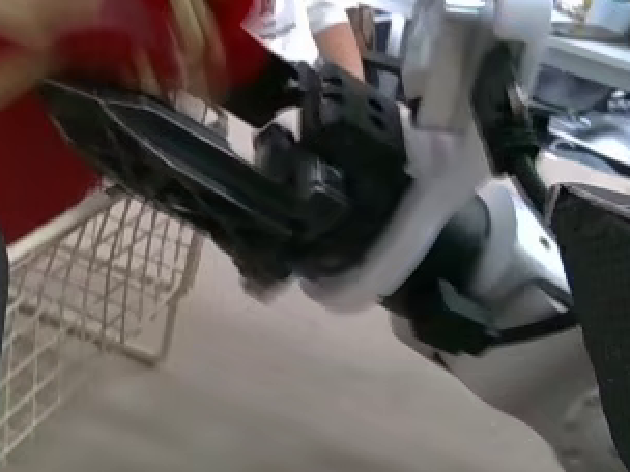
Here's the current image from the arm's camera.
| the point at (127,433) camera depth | 281 mm |
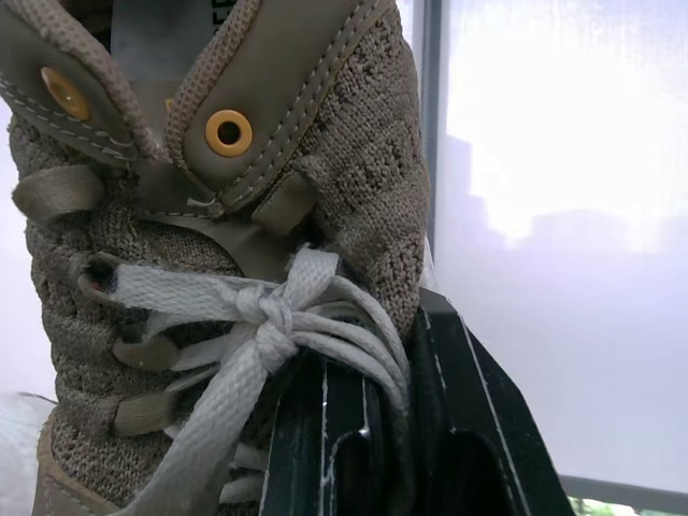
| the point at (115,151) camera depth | 73 mm |
